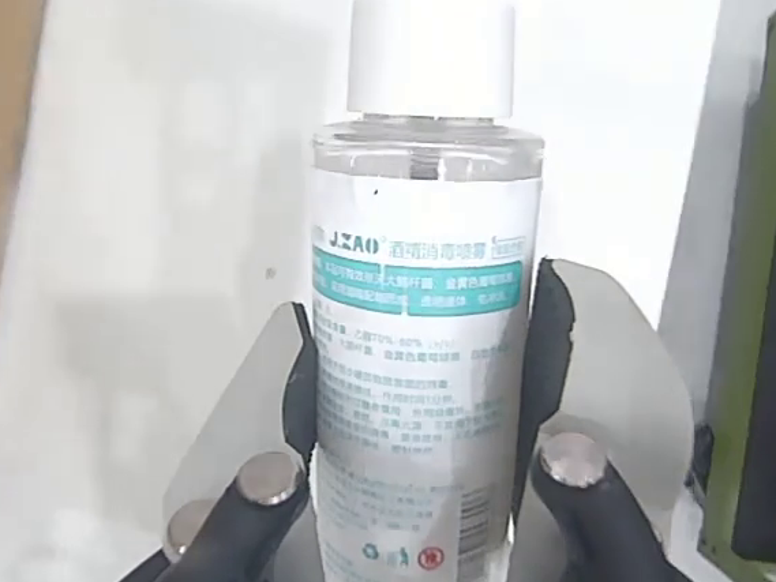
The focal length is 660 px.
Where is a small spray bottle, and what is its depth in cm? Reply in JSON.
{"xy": [427, 192], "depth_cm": 9.9}
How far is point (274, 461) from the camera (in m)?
0.090
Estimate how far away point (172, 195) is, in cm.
27.4
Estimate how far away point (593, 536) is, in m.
0.078
